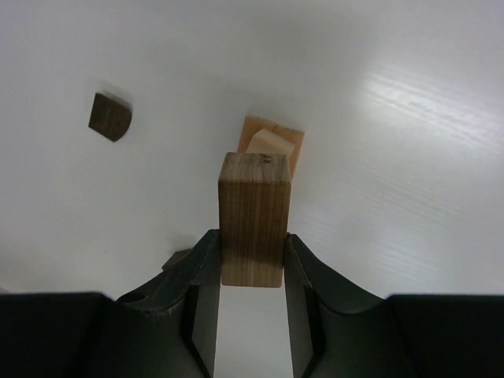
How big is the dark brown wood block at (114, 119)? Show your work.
Real span ≈ 3.4 cm
Endpoints: (91, 112), (129, 125)
Span in the image = sqrt((129 - 91)^2 + (125 - 112)^2) = 40 px
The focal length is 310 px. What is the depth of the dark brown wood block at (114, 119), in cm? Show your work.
Distance = focal length * real span / span in the image = 310 * 3.4 / 40 = 26.4 cm
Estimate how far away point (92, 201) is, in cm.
33.3
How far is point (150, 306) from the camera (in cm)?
6.2
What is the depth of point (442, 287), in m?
0.27
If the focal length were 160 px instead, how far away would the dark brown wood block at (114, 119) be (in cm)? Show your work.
Distance = focal length * real span / span in the image = 160 * 3.4 / 40 = 13.6 cm
